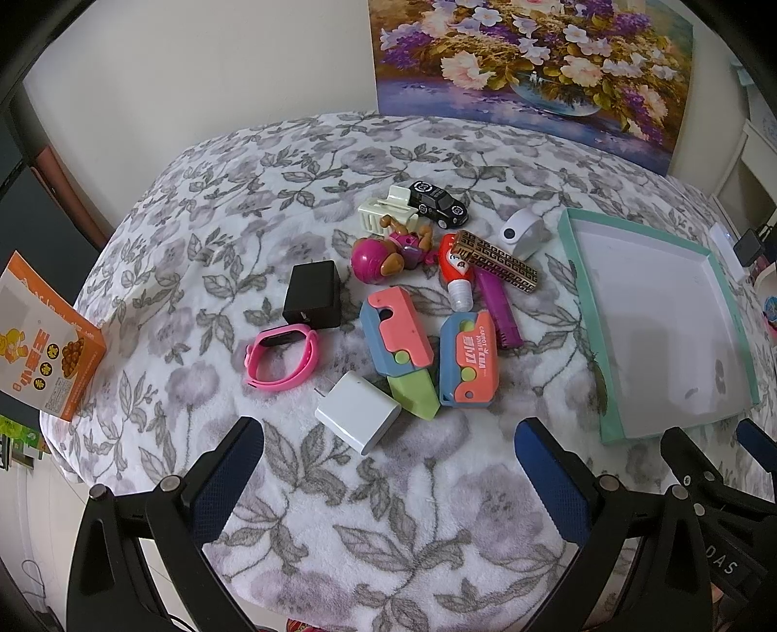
Would sliding the black toy car a little leftward in the image bring it nearer to the pink wristband?
(A) no
(B) yes
B
Pushing the pink wristband in a straight line until it touches the black toy car: which way does the pink wristband travel in the camera's view, left or right?
(A) left
(B) right
B
